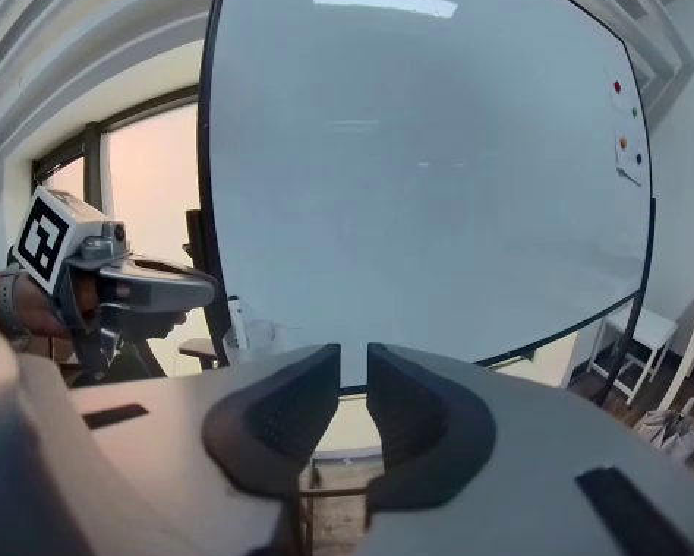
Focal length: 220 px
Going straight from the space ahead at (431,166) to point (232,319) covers 0.364 meters.
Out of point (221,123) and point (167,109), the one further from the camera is point (167,109).
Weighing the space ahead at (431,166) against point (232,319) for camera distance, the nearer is the space ahead at (431,166).
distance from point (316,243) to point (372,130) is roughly 0.171 meters
